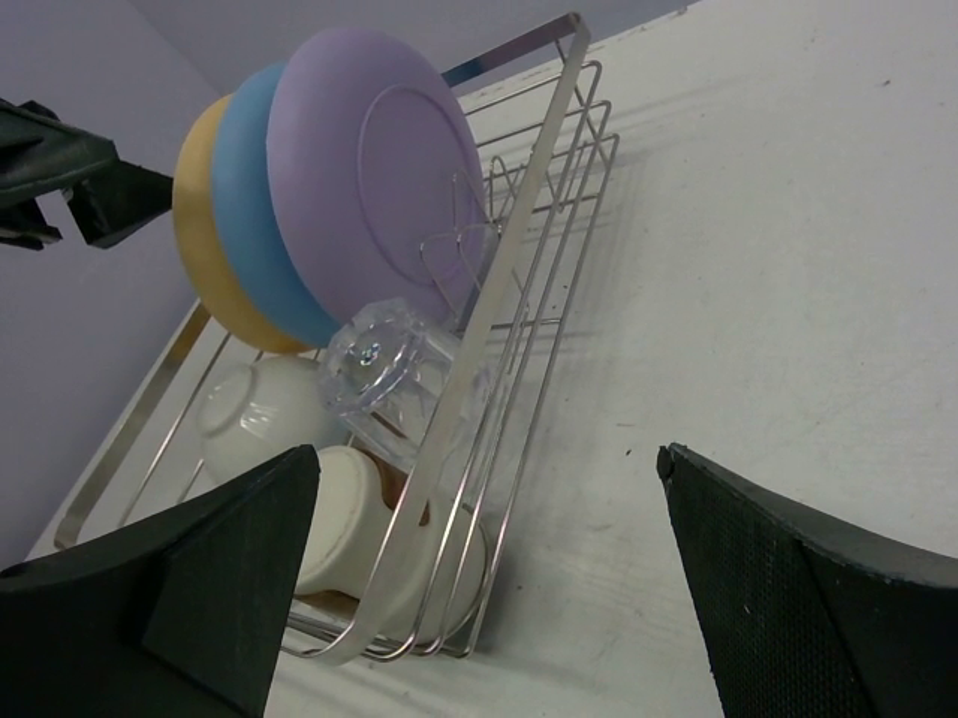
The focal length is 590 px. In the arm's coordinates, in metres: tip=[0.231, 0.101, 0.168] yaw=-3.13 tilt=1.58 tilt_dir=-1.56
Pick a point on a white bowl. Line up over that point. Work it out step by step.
White bowl: pixel (264, 410)
Where the gripper would land: (695, 609)
Offset right in the picture ~ -0.223 m
Offset up in the picture ~ 0.142 m
Picture right, in the arm's axes = (cos(yaw), sin(yaw)) = (cos(-3.13), sin(-3.13)) = (-1.000, -0.012)
Picture up, in the arm's axes = (-sin(yaw), cos(yaw)) = (0.012, -1.000)
Move = offset right * picture right + offset up * picture up = -0.223 * (-1.000, -0.012) + 0.142 * (0.012, -1.000) = (0.225, -0.139) m
New position = tip + move = (0.231, 0.101) + (0.225, -0.139) = (0.456, -0.038) m
Length of the move = sqrt(0.225**2 + (-0.139)**2) = 0.264 m
Lined up already (within 0.02 m)? 0.264 >= 0.02, so no
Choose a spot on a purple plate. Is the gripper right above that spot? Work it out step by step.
Purple plate: pixel (370, 141)
Where the gripper would land: (695, 609)
Offset right in the picture ~ -0.079 m
Offset up in the picture ~ 0.227 m
Picture right, in the arm's axes = (cos(yaw), sin(yaw)) = (cos(-3.13), sin(-3.13)) = (-1.000, -0.012)
Picture up, in the arm's axes = (-sin(yaw), cos(yaw)) = (0.012, -1.000)
Move = offset right * picture right + offset up * picture up = -0.079 * (-1.000, -0.012) + 0.227 * (0.012, -1.000) = (0.082, -0.226) m
New position = tip + move = (0.231, 0.101) + (0.082, -0.226) = (0.313, -0.125) m
Length of the move = sqrt(0.082**2 + (-0.226)**2) = 0.240 m
Lined up (within 0.02 m)? 0.240 >= 0.02, so no
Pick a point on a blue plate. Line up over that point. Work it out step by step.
Blue plate: pixel (255, 247)
Where the gripper would land: (695, 609)
Offset right in the picture ~ -0.163 m
Offset up in the picture ~ 0.190 m
Picture right, in the arm's axes = (cos(yaw), sin(yaw)) = (cos(-3.13), sin(-3.13)) = (-1.000, -0.012)
Picture up, in the arm's axes = (-sin(yaw), cos(yaw)) = (0.012, -1.000)
Move = offset right * picture right + offset up * picture up = -0.163 * (-1.000, -0.012) + 0.190 * (0.012, -1.000) = (0.165, -0.188) m
New position = tip + move = (0.231, 0.101) + (0.165, -0.188) = (0.396, -0.087) m
Length of the move = sqrt(0.165**2 + (-0.188)**2) = 0.250 m
Lined up already (within 0.02 m)? 0.250 >= 0.02, so no
